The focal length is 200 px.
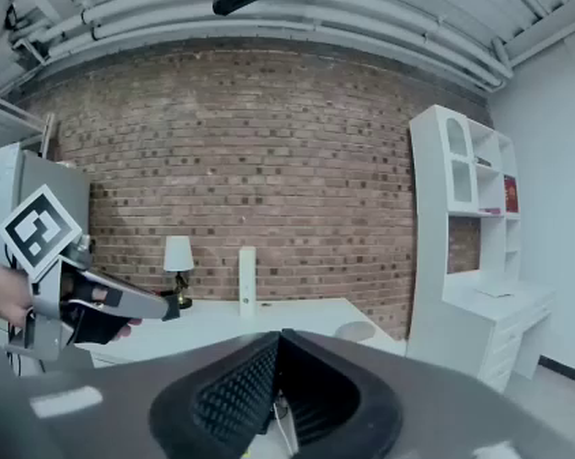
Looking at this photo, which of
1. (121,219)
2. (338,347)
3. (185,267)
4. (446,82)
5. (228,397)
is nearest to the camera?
(228,397)

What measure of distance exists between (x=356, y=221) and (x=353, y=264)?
0.884ft

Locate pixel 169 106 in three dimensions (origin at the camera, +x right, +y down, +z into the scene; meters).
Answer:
(-0.752, -0.792, 1.085)

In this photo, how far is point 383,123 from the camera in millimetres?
1262

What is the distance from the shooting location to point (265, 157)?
1.161m

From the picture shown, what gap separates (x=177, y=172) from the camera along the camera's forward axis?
1097mm

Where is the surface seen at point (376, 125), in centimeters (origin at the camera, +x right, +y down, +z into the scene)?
(61.3, -70.4, 125.5)

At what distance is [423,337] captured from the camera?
1.097 metres

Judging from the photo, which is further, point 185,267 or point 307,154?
point 307,154

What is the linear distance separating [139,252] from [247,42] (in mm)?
1607

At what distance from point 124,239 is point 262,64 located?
145.0 centimetres

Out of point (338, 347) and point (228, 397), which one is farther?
point (338, 347)

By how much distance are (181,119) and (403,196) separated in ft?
5.014

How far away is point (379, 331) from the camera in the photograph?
29.05 inches

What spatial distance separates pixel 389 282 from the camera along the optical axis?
1.264 m

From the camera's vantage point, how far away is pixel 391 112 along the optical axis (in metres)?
1.273

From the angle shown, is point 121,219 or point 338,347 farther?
point 121,219

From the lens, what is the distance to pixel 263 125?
116.0 cm

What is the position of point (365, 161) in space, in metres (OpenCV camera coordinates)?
(0.505, -0.437, 1.241)

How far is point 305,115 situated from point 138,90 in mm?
1178

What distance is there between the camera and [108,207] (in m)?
1.037

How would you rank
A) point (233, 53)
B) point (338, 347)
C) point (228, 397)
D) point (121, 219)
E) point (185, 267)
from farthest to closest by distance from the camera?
1. point (233, 53)
2. point (121, 219)
3. point (185, 267)
4. point (338, 347)
5. point (228, 397)

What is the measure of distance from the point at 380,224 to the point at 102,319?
4.451 ft
